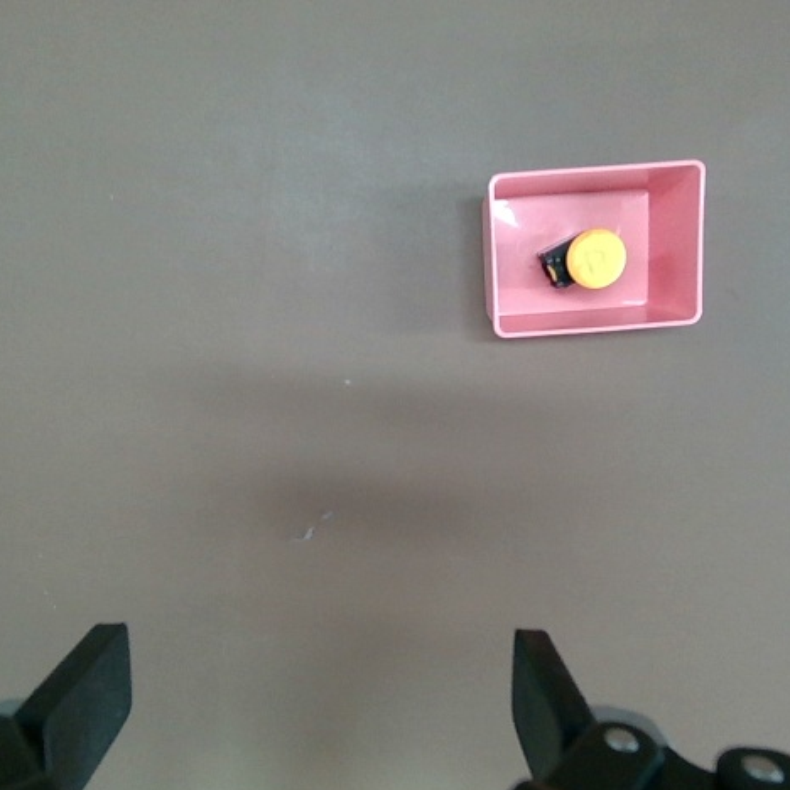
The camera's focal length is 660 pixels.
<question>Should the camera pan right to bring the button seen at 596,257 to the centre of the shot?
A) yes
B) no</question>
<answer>A) yes</answer>
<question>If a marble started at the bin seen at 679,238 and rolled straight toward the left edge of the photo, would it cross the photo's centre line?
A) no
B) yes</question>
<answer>B) yes</answer>
